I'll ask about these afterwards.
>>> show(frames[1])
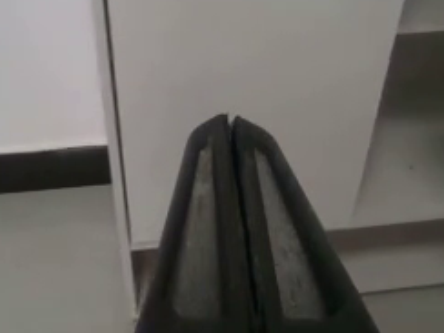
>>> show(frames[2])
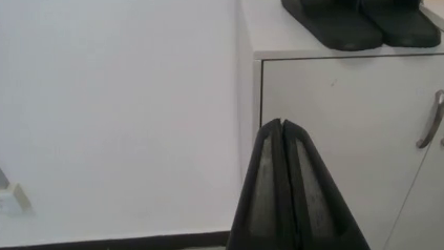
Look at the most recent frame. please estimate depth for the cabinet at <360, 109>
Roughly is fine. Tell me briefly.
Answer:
Looks like 0.36 meters.
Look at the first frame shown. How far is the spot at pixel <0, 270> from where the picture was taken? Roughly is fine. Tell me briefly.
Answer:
Depth: 0.66 meters.
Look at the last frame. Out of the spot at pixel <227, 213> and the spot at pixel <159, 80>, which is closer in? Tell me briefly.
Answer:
The spot at pixel <159, 80>.
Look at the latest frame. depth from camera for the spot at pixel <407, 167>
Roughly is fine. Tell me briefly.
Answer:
0.42 meters from the camera.
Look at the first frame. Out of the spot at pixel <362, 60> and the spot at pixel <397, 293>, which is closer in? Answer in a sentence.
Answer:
I'd say the spot at pixel <362, 60>.
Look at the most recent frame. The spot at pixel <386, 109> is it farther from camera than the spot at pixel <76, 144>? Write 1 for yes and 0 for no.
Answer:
0
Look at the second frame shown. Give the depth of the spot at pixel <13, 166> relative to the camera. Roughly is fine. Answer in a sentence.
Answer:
The depth is 0.70 meters.
